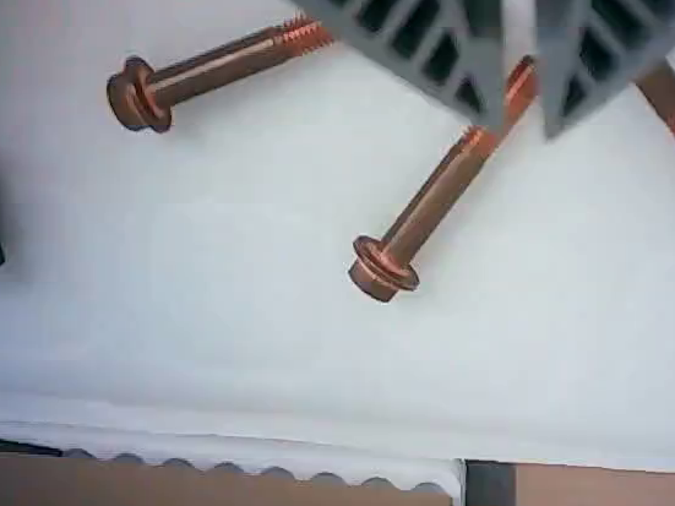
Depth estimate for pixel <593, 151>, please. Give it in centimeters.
24.0 cm
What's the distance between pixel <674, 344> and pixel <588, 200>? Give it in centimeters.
7.6 cm
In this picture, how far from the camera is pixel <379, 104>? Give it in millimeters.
244 mm
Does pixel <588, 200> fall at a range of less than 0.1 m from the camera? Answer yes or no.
no
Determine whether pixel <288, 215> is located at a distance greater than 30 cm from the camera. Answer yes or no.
no
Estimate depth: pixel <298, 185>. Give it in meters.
0.253 m
